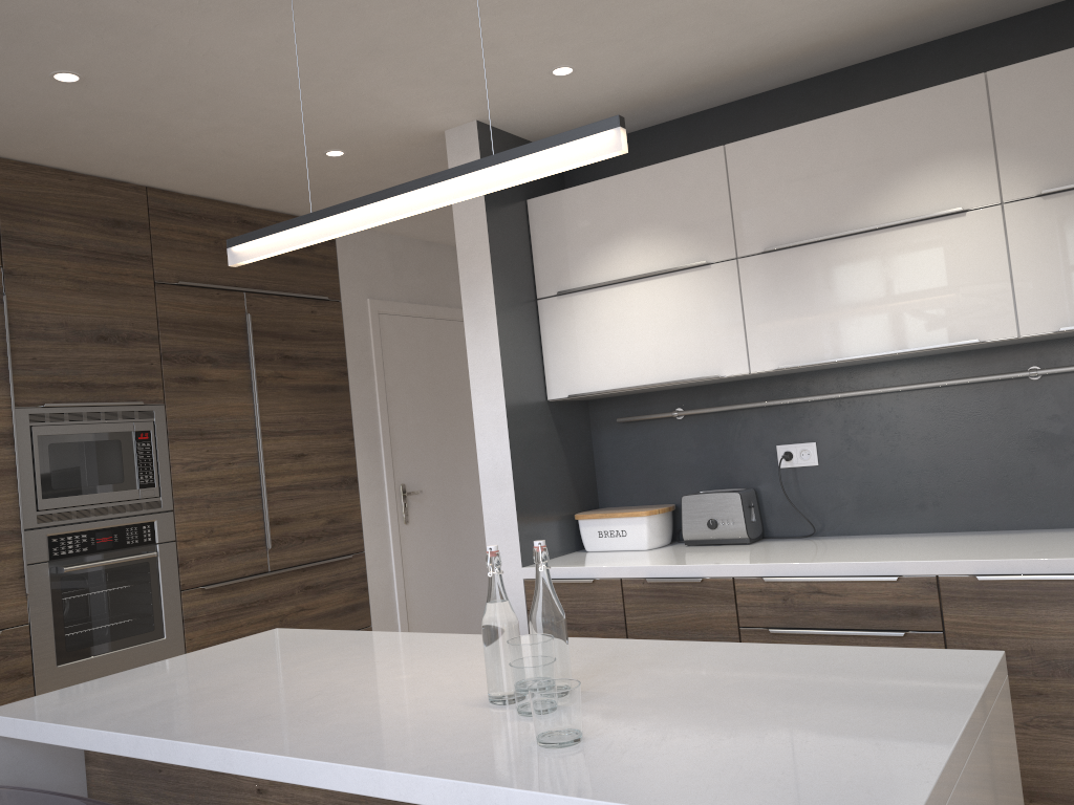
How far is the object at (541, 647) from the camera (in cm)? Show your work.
Endpoints: (536, 542), (581, 741)
Physical size: about 32.6 cm
Size in the image = sqrt((581 - 536)^2 + (741 - 542)^2) = 204 px
Focal length: about 930 px
Depth = focal length * physical size / size in the image = 930 * 32.6 / 204 = 148.6 cm
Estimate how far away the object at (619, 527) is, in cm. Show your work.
Endpoints: (579, 530), (673, 525)
Physical size: about 36.7 cm
Size in the image = sqrt((673 - 579)^2 + (530 - 525)^2) = 94 px
Depth = focal length * physical size / size in the image = 930 * 36.7 / 94 = 363.1 cm
